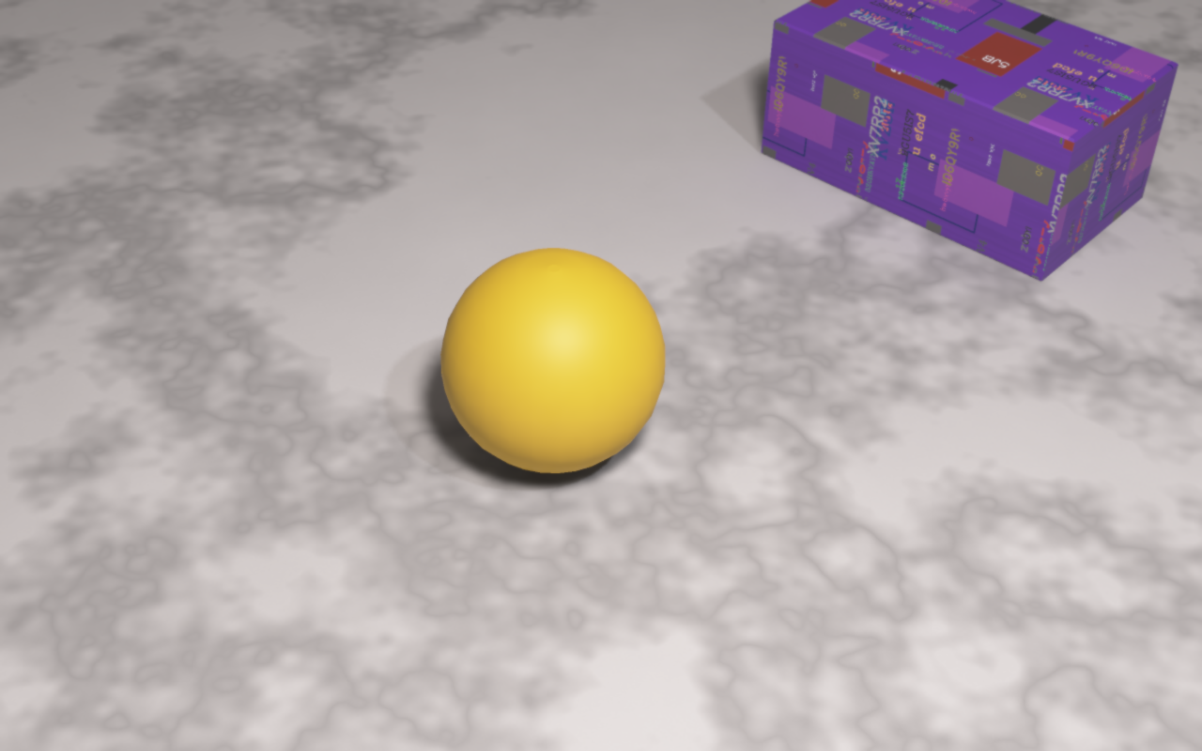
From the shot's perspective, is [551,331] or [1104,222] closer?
[551,331]

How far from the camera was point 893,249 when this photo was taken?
60.0cm

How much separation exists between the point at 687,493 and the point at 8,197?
29.0 centimetres

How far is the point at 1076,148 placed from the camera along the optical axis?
55.3 cm

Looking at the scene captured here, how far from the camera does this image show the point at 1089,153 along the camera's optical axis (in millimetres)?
564

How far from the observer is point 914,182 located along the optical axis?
0.603m

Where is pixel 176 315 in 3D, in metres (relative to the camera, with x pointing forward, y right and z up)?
(0.559, -0.144, 0.020)

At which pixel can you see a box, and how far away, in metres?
[968, 119], 0.574 metres

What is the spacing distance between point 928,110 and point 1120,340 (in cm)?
10.4

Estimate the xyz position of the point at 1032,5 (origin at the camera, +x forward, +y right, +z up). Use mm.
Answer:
(755, 197, 169)

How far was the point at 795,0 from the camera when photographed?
75.3 cm

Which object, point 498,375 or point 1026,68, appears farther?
point 1026,68

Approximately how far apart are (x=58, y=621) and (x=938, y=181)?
33.5 cm

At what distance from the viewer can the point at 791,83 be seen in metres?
0.621

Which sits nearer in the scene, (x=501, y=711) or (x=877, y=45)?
(x=501, y=711)

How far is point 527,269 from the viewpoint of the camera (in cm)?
47.1

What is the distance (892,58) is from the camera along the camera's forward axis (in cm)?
59.0

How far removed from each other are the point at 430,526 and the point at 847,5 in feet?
0.888
